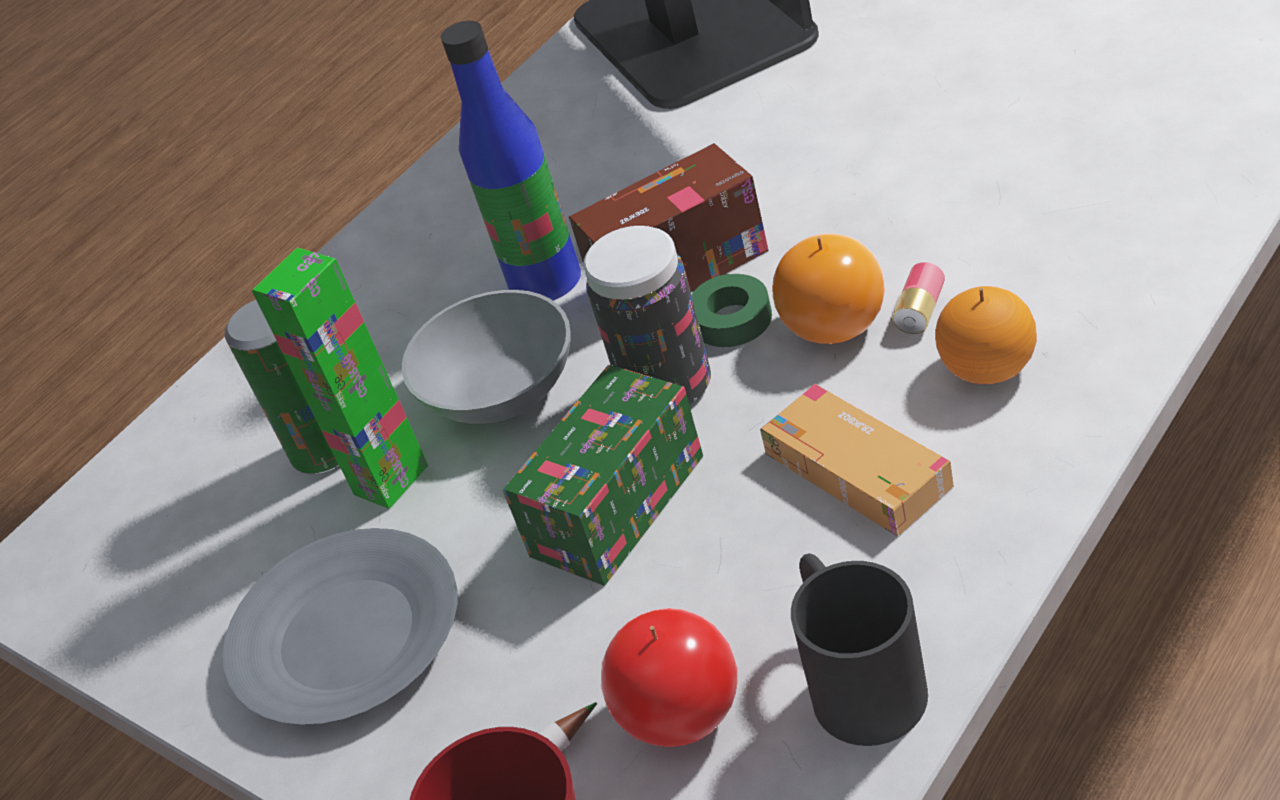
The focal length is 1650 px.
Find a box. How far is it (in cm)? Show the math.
Location: (341, 375)
Endpoints: (305, 397), (380, 359)
Size in pixels = sqrt((380 - 305)**2 + (397 - 359)**2) = 84 px
Real size ~ 5.6 cm
Distance = focal length * real size / size in pixels = 1650 * 5.6 / 84 = 110.0 cm
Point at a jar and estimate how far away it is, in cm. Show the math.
Location: (646, 308)
Endpoints: (622, 228), (661, 379)
Size in pixels = sqrt((661 - 622)**2 + (379 - 228)**2) = 156 px
Real size ~ 10.8 cm
Distance = focal length * real size / size in pixels = 1650 * 10.8 / 156 = 114.2 cm
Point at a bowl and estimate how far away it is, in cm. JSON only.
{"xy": [488, 356], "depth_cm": 125.6}
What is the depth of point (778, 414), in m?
1.11
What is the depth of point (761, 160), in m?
1.37
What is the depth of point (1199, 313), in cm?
113.2
